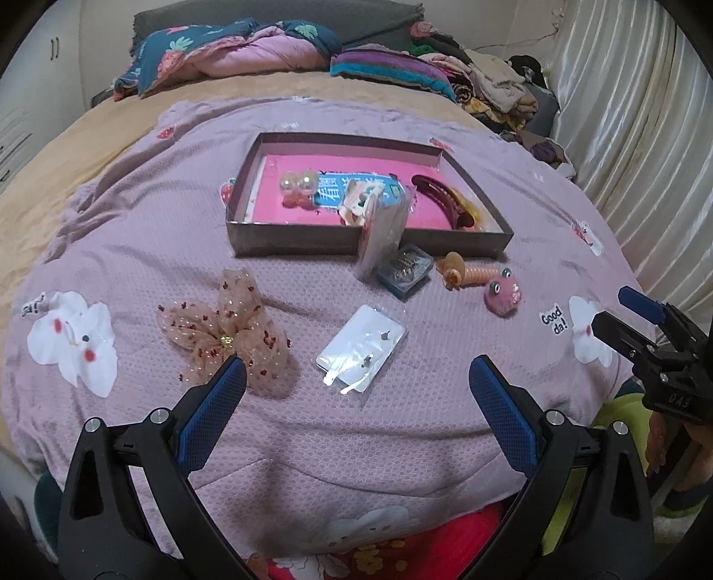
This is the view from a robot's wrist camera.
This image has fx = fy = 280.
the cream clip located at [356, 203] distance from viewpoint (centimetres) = 27.5
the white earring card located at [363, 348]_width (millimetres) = 41
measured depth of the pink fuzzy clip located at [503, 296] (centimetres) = 24.2
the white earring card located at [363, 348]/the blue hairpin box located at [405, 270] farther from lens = blue hairpin box
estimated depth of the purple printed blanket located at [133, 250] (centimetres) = 21.2
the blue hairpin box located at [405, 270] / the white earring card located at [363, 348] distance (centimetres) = 8.4
